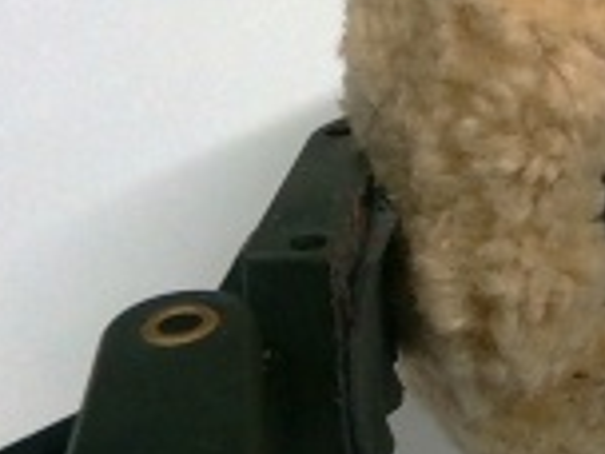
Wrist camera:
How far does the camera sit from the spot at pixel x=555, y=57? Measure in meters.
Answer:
Roughly 0.069 meters
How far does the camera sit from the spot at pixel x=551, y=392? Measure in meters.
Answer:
Roughly 0.085 meters
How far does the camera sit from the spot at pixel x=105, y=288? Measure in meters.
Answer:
Roughly 0.177 meters
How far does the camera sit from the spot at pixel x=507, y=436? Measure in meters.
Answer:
Roughly 0.086 meters
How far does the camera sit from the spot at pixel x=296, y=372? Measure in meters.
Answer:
Roughly 0.077 meters
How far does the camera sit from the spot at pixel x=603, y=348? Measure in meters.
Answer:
Roughly 0.085 meters
